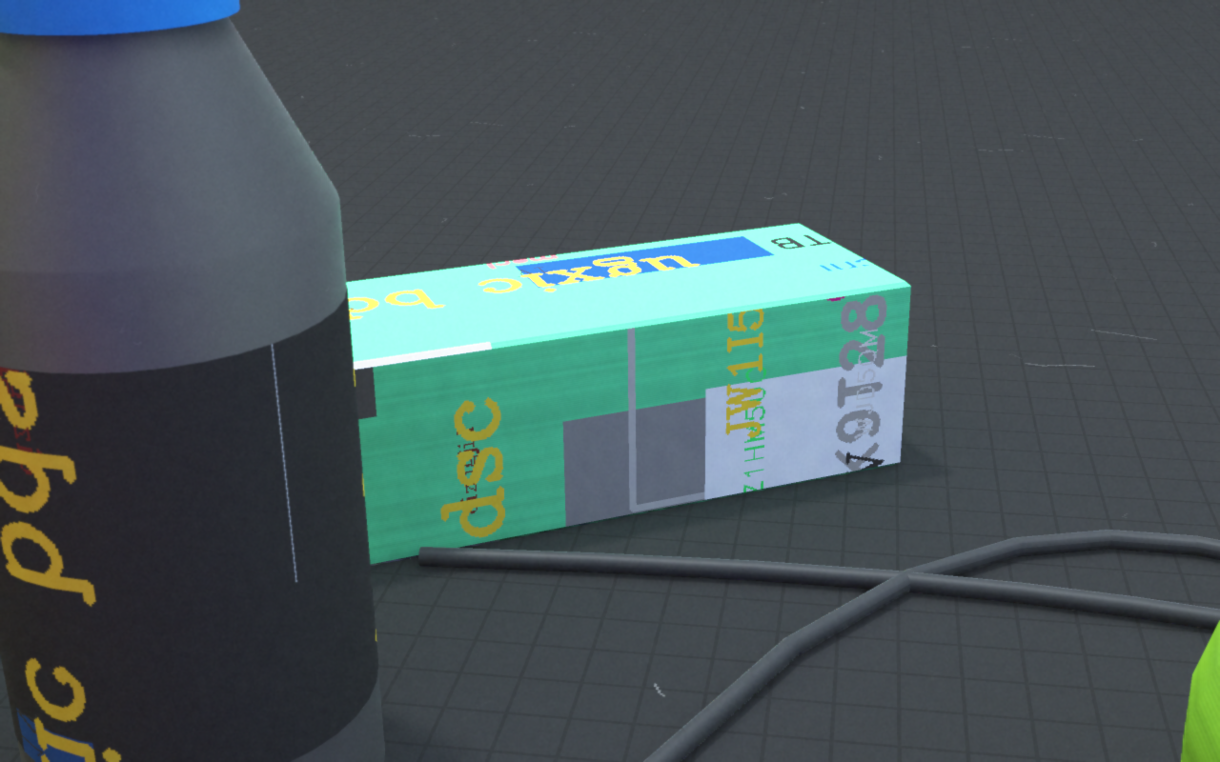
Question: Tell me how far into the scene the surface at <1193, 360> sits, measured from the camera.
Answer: 14.5 inches

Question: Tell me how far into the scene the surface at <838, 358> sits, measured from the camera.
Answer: 11.9 inches

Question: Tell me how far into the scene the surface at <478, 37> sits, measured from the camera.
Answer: 31.7 inches

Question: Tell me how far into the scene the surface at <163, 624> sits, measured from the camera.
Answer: 7.3 inches

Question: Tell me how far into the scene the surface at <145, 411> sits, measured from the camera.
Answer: 6.9 inches

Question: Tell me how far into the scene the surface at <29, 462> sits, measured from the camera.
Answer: 7.1 inches

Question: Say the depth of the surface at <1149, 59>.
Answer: 28.5 inches

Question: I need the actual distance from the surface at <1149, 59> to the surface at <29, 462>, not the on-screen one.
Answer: 25.6 inches

